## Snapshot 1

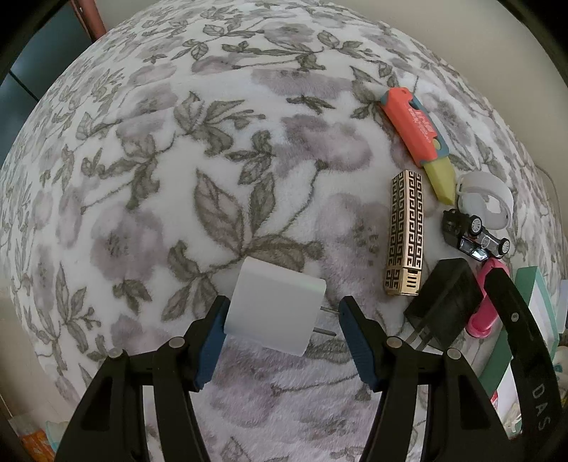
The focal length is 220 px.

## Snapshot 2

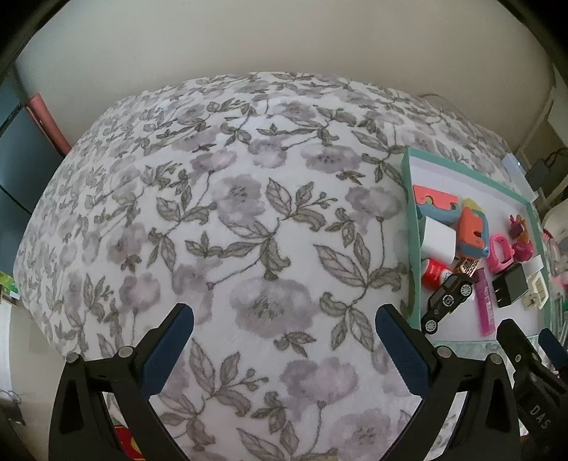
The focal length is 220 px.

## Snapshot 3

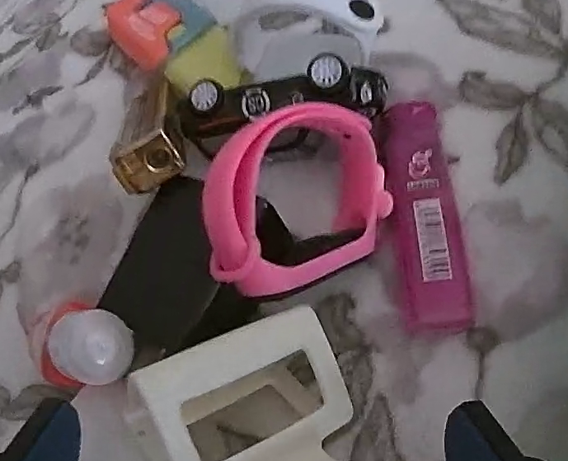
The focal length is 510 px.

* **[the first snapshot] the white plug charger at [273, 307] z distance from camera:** 9.8 centimetres
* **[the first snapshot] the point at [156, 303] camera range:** 11.9 centimetres
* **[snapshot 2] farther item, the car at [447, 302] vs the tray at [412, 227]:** The tray
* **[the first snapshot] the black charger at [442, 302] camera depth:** 10.2 centimetres
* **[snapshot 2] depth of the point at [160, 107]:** 38.1 centimetres
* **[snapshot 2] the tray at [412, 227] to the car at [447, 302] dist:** 8.7 centimetres
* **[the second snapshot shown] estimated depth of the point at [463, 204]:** 22.0 centimetres
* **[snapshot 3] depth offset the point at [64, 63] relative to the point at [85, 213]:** 5.4 centimetres
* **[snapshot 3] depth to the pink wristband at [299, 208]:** 17.3 centimetres
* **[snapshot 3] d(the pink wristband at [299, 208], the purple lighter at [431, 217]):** 4.7 centimetres
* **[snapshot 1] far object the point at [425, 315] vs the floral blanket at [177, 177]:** The floral blanket at [177, 177]
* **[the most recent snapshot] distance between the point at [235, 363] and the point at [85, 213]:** 12.1 centimetres
